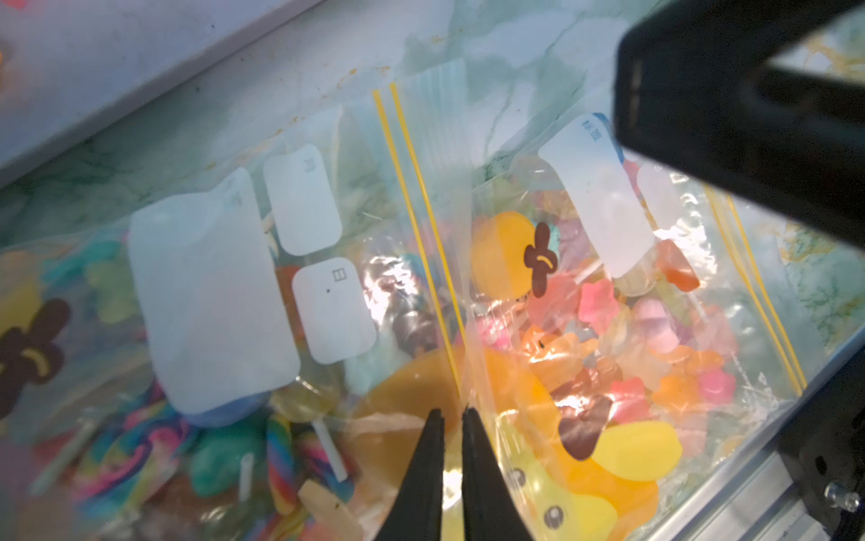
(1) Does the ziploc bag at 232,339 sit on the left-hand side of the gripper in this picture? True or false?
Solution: True
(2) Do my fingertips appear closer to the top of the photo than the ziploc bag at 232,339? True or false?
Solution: False
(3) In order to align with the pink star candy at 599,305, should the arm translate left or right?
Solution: Right
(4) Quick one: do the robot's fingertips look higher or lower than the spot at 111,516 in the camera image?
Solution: Higher
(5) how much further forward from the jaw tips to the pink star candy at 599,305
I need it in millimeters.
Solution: About 39 mm
